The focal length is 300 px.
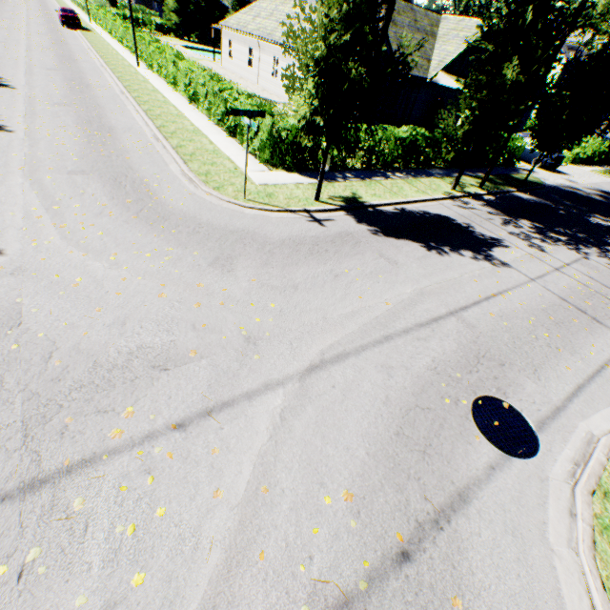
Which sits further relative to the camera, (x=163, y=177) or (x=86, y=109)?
(x=86, y=109)

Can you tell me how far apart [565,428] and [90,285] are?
30.3 feet

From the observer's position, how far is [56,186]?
8.44 metres

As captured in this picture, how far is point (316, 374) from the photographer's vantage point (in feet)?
17.5

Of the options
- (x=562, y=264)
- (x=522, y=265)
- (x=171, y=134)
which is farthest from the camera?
(x=171, y=134)

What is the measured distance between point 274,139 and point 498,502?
12.5 meters

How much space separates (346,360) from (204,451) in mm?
2807

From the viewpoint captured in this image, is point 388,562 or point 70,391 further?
point 70,391

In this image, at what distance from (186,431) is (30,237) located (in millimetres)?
5897

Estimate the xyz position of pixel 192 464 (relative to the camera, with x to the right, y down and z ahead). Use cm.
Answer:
(-145, 205, 392)

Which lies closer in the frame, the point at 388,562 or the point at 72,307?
the point at 388,562

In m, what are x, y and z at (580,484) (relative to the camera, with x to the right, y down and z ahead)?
(4.17, 2.72, 4.61)

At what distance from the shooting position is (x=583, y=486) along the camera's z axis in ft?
15.1

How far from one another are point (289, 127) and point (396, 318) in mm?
8784

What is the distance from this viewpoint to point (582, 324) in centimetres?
809

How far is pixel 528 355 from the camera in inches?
265

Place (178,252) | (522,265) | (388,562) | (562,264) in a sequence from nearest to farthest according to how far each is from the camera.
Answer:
(388,562) < (178,252) < (522,265) < (562,264)

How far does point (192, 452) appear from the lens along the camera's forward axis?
4.03 metres

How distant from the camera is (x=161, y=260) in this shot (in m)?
6.86

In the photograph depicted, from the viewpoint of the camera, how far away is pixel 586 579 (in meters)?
3.76

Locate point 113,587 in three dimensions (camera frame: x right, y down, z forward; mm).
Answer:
(-1877, 2776, 2996)

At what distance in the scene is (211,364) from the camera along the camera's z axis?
5090 millimetres

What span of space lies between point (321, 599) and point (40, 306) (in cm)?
608
